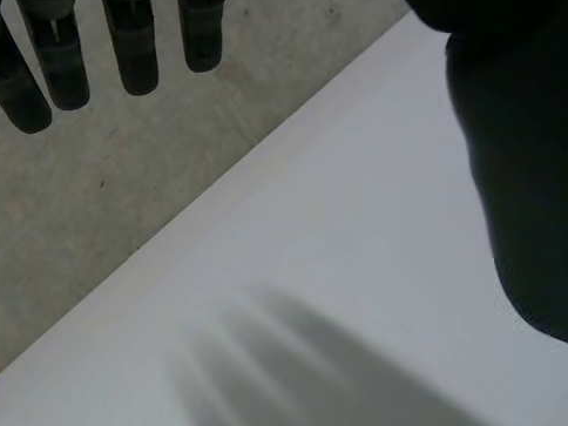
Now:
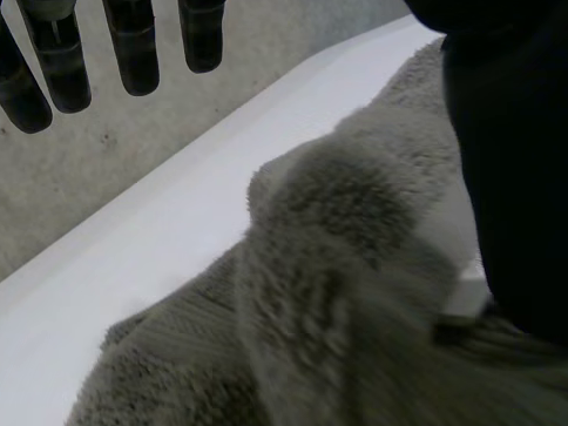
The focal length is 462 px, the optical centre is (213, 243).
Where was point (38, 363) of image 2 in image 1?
[389, 160]
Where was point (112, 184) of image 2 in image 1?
[337, 59]
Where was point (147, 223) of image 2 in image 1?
[423, 67]
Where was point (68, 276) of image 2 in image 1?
[351, 120]
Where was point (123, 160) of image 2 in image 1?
[347, 34]
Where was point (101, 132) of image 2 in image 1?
[327, 6]
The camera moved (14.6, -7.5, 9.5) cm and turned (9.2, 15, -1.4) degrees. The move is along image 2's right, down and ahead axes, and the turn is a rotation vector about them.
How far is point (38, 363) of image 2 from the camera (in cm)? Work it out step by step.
Match in image 1: (389, 160)
Lens distortion: small
Corrected for the turn = (389, 160) rotated by (-9.2, -15, 1.4) degrees = (260, 241)
Disparity in x = 260 - 38 = 222 px
Pixels from centre = 260 - 213 = 47 px
Depth = (focal length × move right - pixels from centre × move ahead) / disparity = (462 × 14.6 - 47 × 9.5) / 222 = (6745.2 - 446.5) / 222 = 6298.7 / 222 = 28.4 cm
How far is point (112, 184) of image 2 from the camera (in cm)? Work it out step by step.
Match in image 1: (337, 59)
Lens distortion: small
Corrected for the turn = (337, 59) rotated by (-9.2, -15, 1.4) degrees = (213, 147)
Disparity in x = 213 - 112 = 101 px
Pixels from centre = 213 - 213 = 0 px
Depth = (focal length × move right - pixels from centre × move ahead) / disparity = (462 × 14.6 - 0 × 9.5) / 101 = (6745.2 - 0) / 101 = 6745.2 / 101 = 66.8 cm
